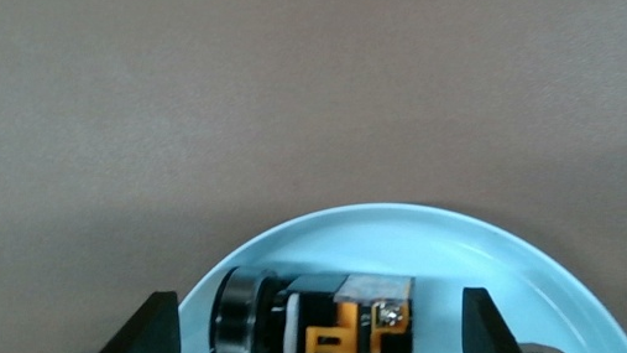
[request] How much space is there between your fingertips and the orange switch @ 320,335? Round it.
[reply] 2 cm
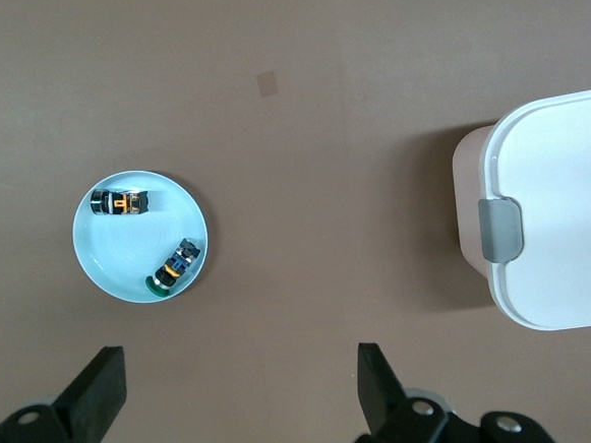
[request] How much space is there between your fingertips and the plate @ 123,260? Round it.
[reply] 43 cm
